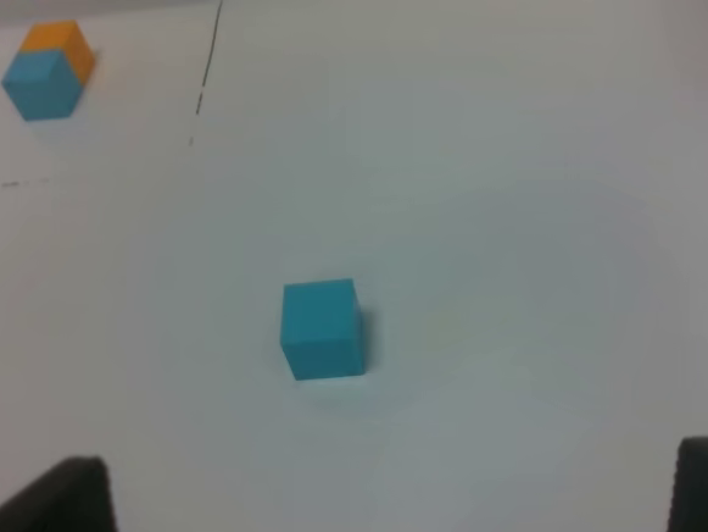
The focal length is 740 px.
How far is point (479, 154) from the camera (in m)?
0.520
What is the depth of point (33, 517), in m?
0.096
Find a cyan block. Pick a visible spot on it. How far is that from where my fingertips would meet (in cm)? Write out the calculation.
Where the fingertips would meet: pixel (378, 478), depth ≈ 12.0 cm
Cyan block: pixel (321, 334), depth ≈ 38.9 cm
Ahead = object depth − fingertip depth = 38.9 − 12.0 = 26.9 cm
Right of the fingertips ≈ -2.5 cm
Down from the fingertips ≈ -0.8 cm
Straight-line distance = √(ahead² + right² + down²) = √(26.9² + (-2.5)² + (-0.8)²) = 27.0 cm
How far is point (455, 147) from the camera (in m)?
0.527
